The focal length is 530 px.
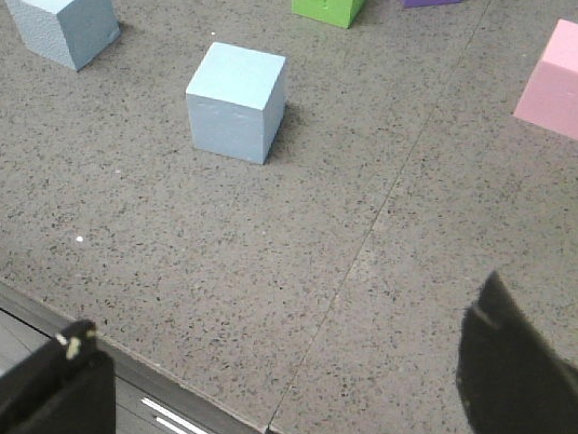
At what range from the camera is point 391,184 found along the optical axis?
1.348 feet

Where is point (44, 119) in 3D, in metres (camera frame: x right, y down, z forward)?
(-0.201, -0.080, 0.433)

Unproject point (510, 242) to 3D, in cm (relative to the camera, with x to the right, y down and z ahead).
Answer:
(15.7, 1.8, 38.6)

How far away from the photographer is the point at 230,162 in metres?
0.416

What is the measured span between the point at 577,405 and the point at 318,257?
11.60 inches

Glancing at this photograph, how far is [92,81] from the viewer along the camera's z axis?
460 millimetres

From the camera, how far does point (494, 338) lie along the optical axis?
0.100m

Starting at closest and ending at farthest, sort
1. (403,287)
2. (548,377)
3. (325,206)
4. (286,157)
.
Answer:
(548,377), (403,287), (325,206), (286,157)

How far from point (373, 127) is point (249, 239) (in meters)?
0.148

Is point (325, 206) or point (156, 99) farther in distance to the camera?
point (156, 99)

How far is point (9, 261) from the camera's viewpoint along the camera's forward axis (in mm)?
359

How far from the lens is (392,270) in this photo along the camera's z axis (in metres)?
0.369

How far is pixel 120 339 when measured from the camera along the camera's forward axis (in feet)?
1.092

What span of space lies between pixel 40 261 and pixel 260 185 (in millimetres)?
164

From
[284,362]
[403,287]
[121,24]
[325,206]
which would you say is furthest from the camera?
[121,24]

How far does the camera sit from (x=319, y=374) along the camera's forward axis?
32.7 cm

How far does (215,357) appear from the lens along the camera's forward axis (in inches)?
12.96

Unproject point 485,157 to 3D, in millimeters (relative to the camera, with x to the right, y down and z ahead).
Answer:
(156, -48, 430)

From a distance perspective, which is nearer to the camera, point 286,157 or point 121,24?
point 286,157

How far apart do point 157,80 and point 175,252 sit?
0.177m

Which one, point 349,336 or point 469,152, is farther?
point 469,152

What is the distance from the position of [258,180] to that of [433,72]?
0.654ft

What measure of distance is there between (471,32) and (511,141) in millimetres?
140
